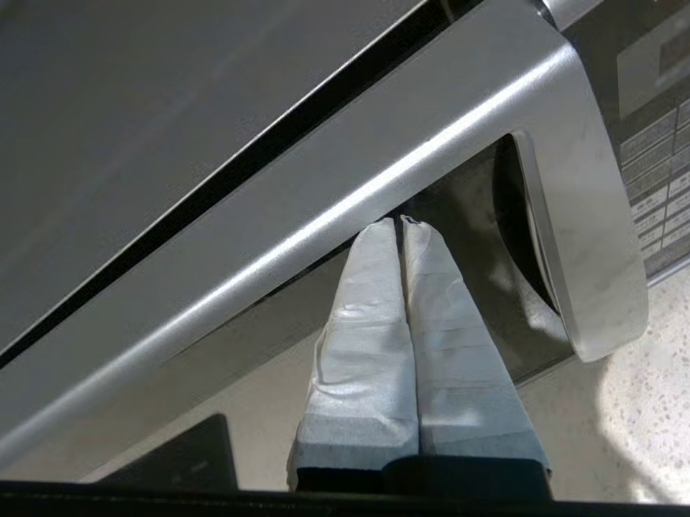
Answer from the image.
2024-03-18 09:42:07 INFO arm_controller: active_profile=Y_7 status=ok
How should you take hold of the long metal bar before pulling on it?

Close both fingers firmly around it

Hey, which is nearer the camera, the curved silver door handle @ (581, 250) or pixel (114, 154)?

curved silver door handle @ (581, 250)

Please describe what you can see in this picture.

Two pale, wrapped gripper fingers reach toward a large silver handle on an appliance, with a dark panel of labels at the right and a speckled surface below.

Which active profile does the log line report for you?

Y_7

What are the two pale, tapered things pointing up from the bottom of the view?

Your gripper's wrapped fingers

